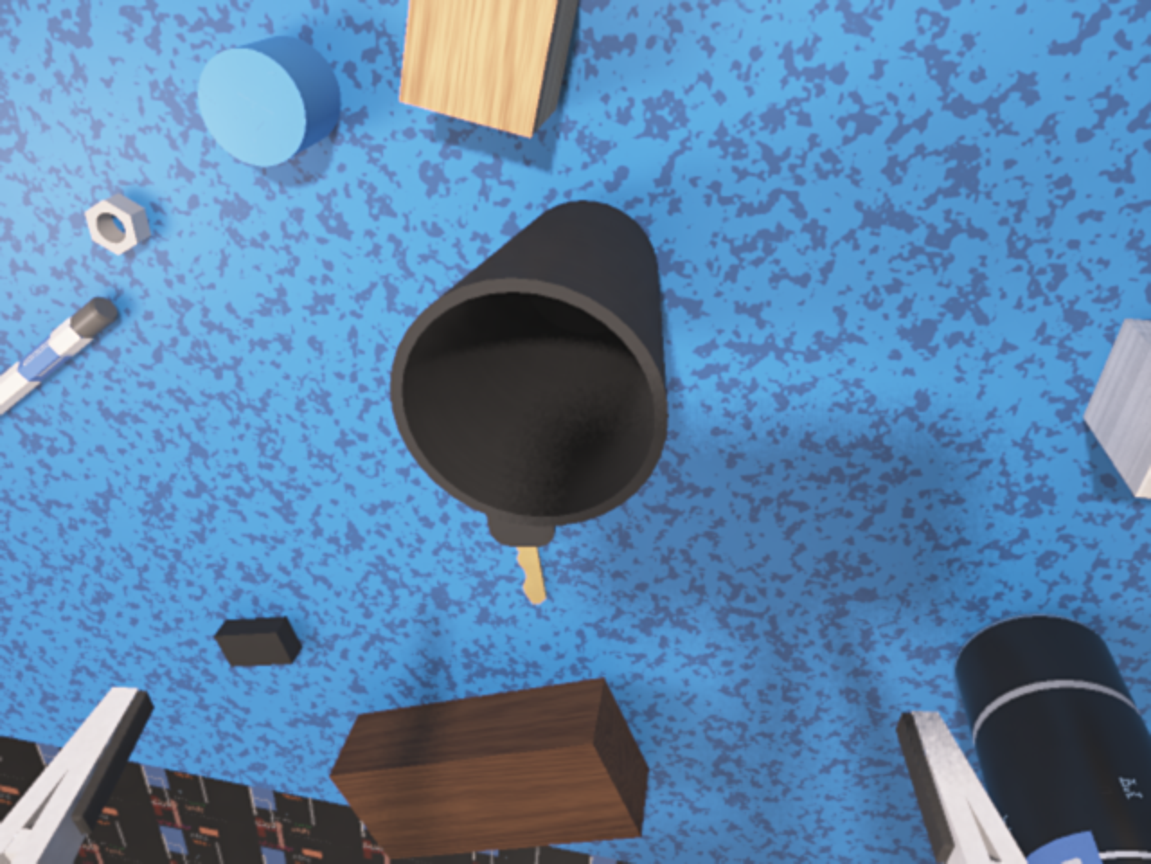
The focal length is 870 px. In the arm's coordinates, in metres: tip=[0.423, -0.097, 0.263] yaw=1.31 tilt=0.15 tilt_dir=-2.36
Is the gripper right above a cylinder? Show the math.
Cylinder: at (268, 99)
Where the gripper would land: (640, 275)
Error right in the picture ≈ -0.102 m
Error up in the picture ≈ 0.052 m
Picture right, in the arm's axes = (cos(yaw), sin(yaw)) = (cos(1.31), sin(1.31)) = (0.258, 0.966)
Picture up, in the arm's axes = (-sin(yaw), cos(yaw)) = (-0.966, 0.258)
Move = error right · picture right + error up · picture up = -0.102 · (0.258, 0.966) + 0.052 · (-0.966, 0.258) = (-0.077, -0.085) m
Goal = tip + move = (0.423, -0.097) + (-0.077, -0.085) = (0.346, -0.182) m
Length of the move = √((-0.077)² + (-0.085)²) = 0.115 m
Lined up (within 0.02 m)? 0.115 ≥ 0.02, so no
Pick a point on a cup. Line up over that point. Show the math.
Cup: at (542, 373)
Where the gripper would land: (640, 275)
Error right in the picture ≈ -0.026 m
Error up in the picture ≈ -0.022 m
Picture right, in the arm's axes = (cos(yaw), sin(yaw)) = (cos(1.31), sin(1.31)) = (0.258, 0.966)
Picture up, in the arm's axes = (-sin(yaw), cos(yaw)) = (-0.966, 0.258)
Move = error right · picture right + error up · picture up = -0.026 · (0.258, 0.966) + (-0.022) · (-0.966, 0.258) = (0.015, -0.031) m
Goal = tip + move = (0.423, -0.097) + (0.015, -0.031) = (0.438, -0.128) m
Length of the move = √(0.015² + (-0.031)²) = 0.034 m
Already lined up (within 0.02 m)? 0.034 ≥ 0.02, so no
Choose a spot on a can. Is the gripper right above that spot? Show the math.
Can: at (1058, 740)
Where the gripper would land: (640, 275)
Error right in the picture ≈ 0.140 m
Error up in the picture ≈ -0.119 m
Picture right, in the arm's axes = (cos(yaw), sin(yaw)) = (cos(1.31), sin(1.31)) = (0.258, 0.966)
Picture up, in the arm's axes = (-sin(yaw), cos(yaw)) = (-0.966, 0.258)
Move = error right · picture right + error up · picture up = 0.140 · (0.258, 0.966) + (-0.119) · (-0.966, 0.258) = (0.151, 0.105) m
Goal = tip + move = (0.423, -0.097) + (0.151, 0.105) = (0.574, 0.008) m
Length of the move = √(0.151² + 0.105²) = 0.184 m
Lined up (within 0.02 m)? 0.184 ≥ 0.02, so no
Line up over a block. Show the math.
Block: at (488, 60)
Where the gripper would land: (640, 275)
Error right in the picture ≈ -0.037 m
Error up in the picture ≈ 0.066 m
Picture right, in the arm's axes = (cos(yaw), sin(yaw)) = (cos(1.31), sin(1.31)) = (0.258, 0.966)
Picture up, in the arm's axes = (-sin(yaw), cos(yaw)) = (-0.966, 0.258)
Move = error right · picture right + error up · picture up = -0.037 · (0.258, 0.966) + 0.066 · (-0.966, 0.258) = (-0.073, -0.019) m
Goal = tip + move = (0.423, -0.097) + (-0.073, -0.019) = (0.350, -0.116) m
Length of the move = √((-0.073)² + (-0.019)²) = 0.075 m
Already lined up (within 0.02 m)? 0.075 ≥ 0.02, so no
